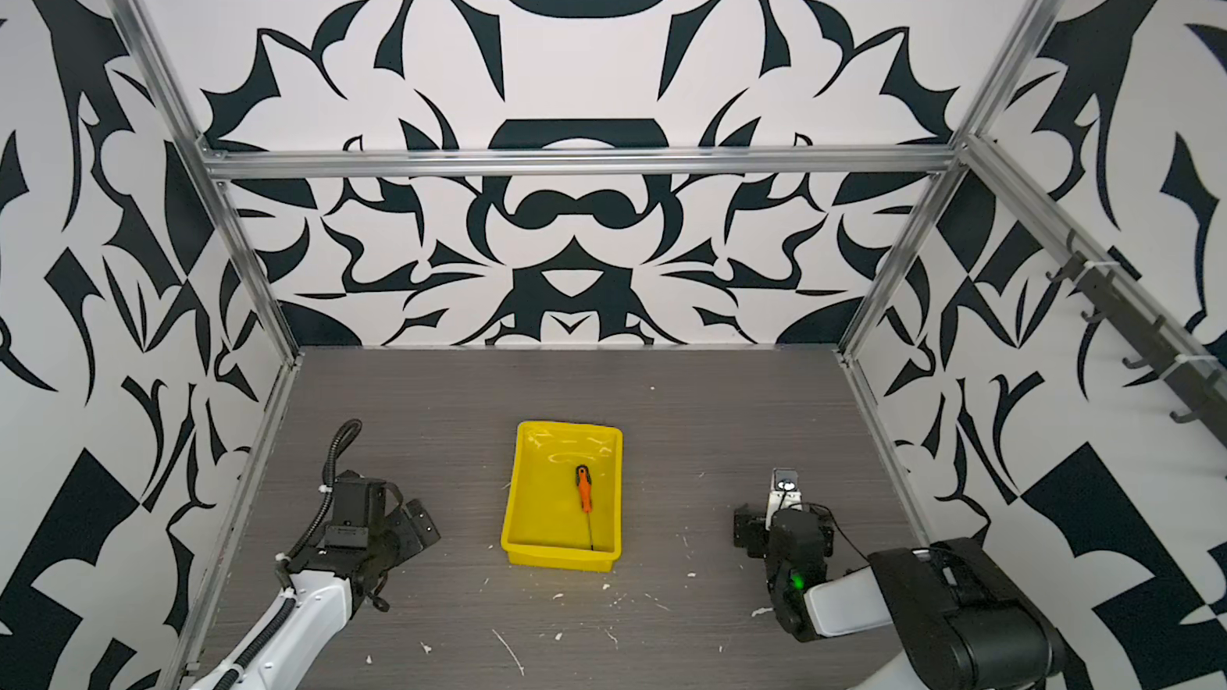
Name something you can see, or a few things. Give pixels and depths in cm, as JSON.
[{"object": "orange and black screwdriver", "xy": [583, 476], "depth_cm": 100.9}, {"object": "yellow plastic bin", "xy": [544, 526], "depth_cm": 98.9}, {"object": "aluminium right corner post", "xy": [932, 203], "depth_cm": 99.6}, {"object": "aluminium corner frame post", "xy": [248, 265], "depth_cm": 109.4}]
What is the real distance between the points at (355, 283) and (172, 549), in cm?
56.2
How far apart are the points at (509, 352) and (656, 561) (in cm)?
55.0
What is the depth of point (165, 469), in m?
0.89
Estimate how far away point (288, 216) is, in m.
1.04
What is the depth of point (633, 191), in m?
1.02
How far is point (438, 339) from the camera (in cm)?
126.9
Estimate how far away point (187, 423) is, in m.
0.95
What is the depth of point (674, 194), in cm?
102.3
